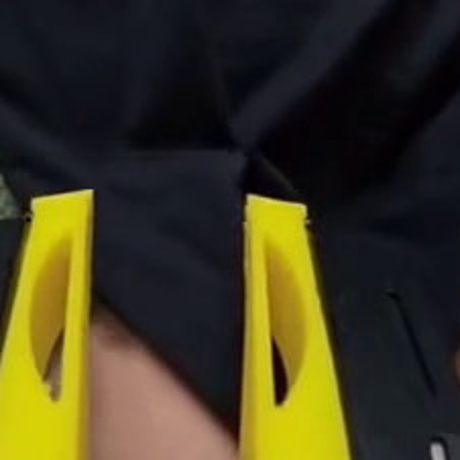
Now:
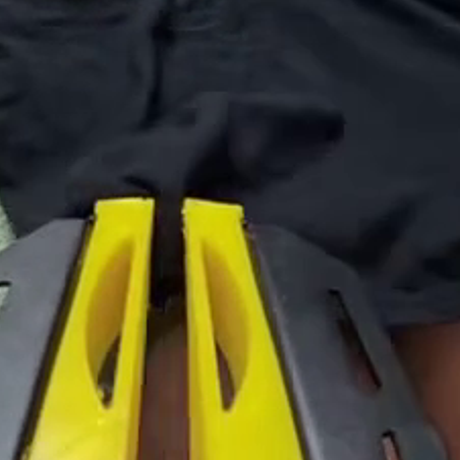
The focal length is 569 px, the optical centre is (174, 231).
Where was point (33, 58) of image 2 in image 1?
out of view
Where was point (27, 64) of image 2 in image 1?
out of view
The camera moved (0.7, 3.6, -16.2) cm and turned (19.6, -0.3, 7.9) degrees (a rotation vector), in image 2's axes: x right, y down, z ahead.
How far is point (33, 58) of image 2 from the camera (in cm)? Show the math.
Match in image 1: out of view, so can't triangulate
Depth by eye ~ 50.2 cm
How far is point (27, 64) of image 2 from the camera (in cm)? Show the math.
Match in image 1: out of view, so can't triangulate
Depth by eye ~ 49.6 cm
